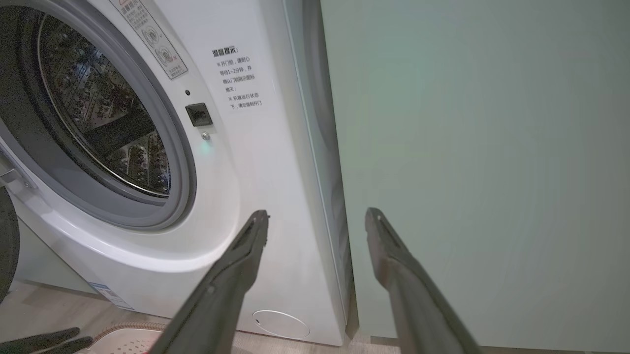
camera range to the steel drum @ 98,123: 51.4 cm.
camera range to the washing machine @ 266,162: 23.4 cm.
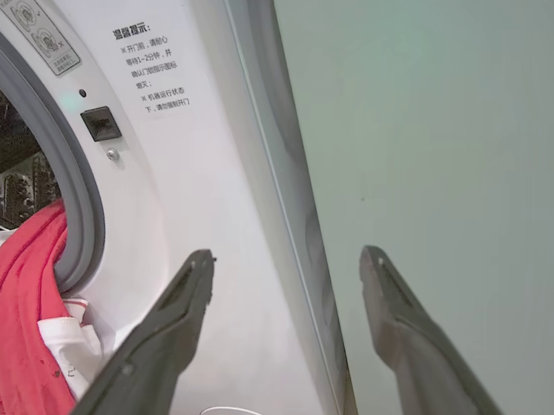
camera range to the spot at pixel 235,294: 30.1 cm.
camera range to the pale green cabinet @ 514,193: 21.2 cm.
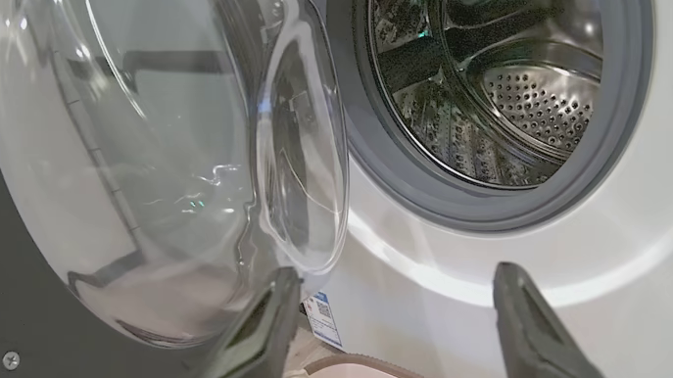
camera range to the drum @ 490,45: 74.4 cm.
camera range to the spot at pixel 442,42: 74.6 cm.
